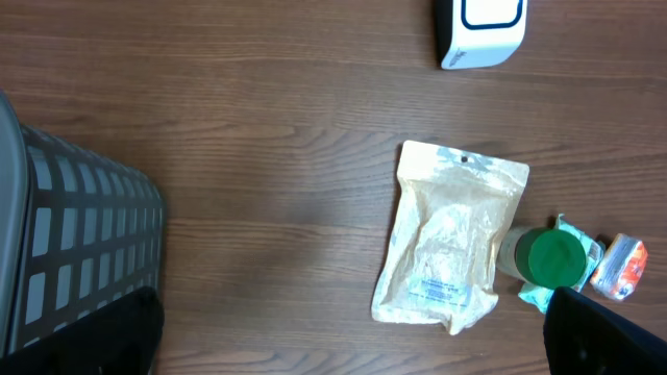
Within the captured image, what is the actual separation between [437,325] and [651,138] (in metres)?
0.395

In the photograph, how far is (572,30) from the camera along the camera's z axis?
46.2cm

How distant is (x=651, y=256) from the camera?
0.457 metres

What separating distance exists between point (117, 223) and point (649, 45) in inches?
26.94

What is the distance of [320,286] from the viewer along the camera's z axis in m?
0.426

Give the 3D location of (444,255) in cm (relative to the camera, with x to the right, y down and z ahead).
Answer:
(13.3, 8.2, 41.0)

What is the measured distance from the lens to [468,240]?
0.412m

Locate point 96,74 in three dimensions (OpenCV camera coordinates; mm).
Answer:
(-298, -142, 418)

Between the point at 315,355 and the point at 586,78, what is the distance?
1.702 feet

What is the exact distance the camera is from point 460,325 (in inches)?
16.17

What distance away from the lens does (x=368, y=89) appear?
1.444 feet

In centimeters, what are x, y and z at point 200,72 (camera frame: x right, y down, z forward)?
(-17.0, -14.7, 42.7)

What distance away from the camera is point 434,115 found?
44.5cm

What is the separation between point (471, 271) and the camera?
0.410m

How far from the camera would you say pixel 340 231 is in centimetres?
43.0

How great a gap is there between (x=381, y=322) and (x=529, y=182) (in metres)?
0.269

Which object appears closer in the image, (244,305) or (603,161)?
(244,305)

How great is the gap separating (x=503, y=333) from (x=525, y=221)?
15.1 centimetres

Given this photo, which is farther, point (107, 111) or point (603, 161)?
point (603, 161)

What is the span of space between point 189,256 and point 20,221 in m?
0.283

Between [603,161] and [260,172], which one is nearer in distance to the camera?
[260,172]
